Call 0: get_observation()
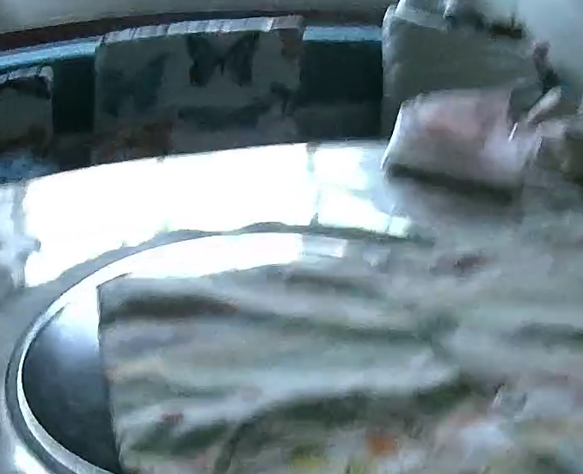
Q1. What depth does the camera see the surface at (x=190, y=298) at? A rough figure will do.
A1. ~33 centimetres.

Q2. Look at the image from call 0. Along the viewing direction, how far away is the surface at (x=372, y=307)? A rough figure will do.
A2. ~33 centimetres.

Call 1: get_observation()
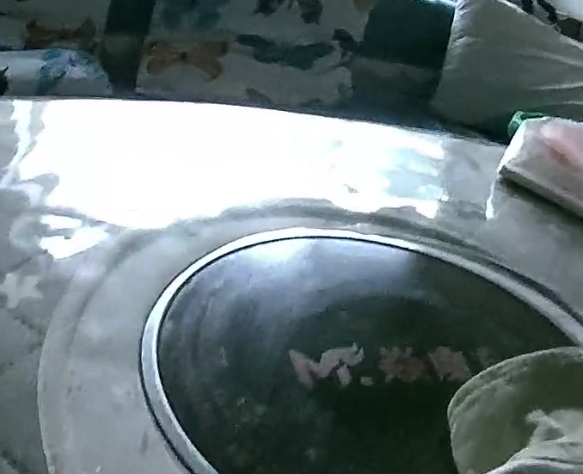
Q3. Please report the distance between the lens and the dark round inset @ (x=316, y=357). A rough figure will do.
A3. ~28 centimetres.

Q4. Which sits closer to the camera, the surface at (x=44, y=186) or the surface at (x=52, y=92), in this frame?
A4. The surface at (x=44, y=186).

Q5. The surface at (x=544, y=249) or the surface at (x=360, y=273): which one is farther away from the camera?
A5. The surface at (x=544, y=249).

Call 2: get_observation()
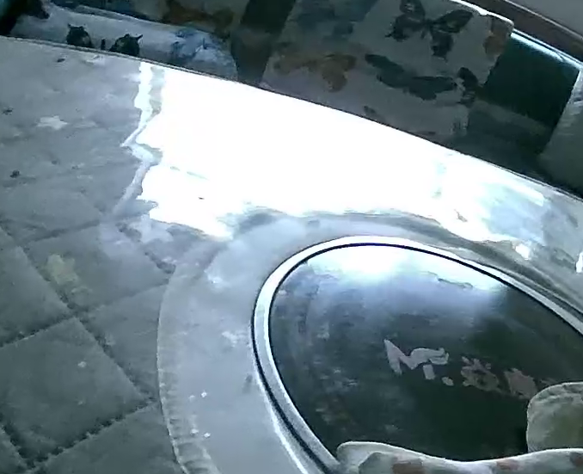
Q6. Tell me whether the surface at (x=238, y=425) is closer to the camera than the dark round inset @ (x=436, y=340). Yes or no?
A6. Yes.

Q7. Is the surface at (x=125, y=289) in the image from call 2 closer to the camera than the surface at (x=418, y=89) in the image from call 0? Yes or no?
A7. Yes.

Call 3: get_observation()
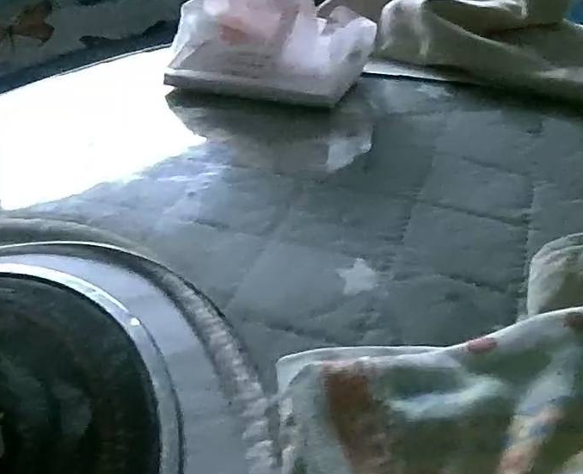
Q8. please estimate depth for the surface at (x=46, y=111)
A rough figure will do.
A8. ~42 centimetres.

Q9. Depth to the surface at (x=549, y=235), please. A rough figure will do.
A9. ~28 centimetres.

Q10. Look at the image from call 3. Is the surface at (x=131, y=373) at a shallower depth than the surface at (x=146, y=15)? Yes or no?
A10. Yes.

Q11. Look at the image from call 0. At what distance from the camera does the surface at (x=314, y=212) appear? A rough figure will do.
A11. ~46 centimetres.

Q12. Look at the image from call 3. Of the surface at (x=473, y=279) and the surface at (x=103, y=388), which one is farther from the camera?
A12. The surface at (x=473, y=279).

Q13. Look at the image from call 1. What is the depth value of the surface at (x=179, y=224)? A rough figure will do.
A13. ~36 centimetres.

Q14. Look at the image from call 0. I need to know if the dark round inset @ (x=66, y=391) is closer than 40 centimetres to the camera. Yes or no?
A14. Yes.

